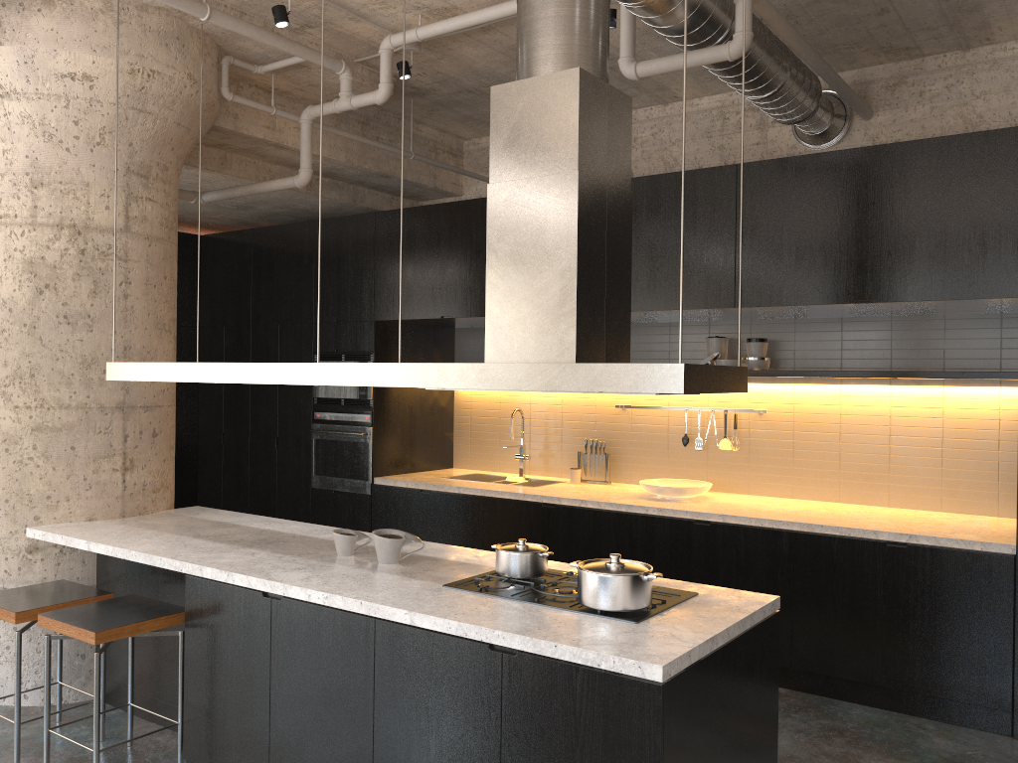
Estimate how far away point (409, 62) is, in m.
5.295
